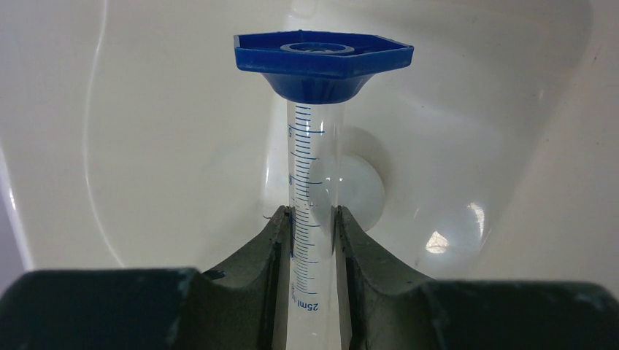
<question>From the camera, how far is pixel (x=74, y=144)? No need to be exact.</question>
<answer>Roughly 303 mm from the viewpoint.</answer>
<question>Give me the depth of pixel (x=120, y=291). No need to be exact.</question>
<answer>It's roughly 32 mm from the lens.</answer>
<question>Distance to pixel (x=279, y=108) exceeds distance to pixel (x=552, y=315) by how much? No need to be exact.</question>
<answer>Looks like 233 mm.</answer>
